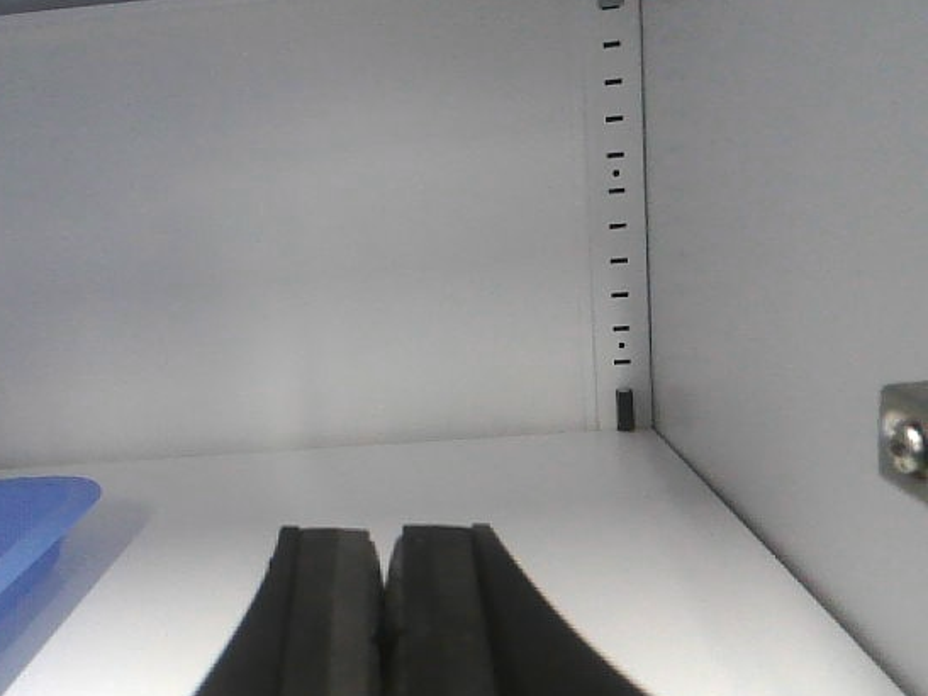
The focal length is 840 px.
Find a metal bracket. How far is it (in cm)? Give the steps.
Location: (903, 401)
Opposite edges: (903, 384), (903, 489)
Size in the image = 489 - 384 = 105 px
True size: about 1.8 cm
Depth = focal length * true size / size in the image = 840 * 1.8 / 105 = 14.4 cm
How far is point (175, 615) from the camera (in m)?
0.306
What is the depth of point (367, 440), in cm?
51.5
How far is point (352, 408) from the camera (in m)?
0.515
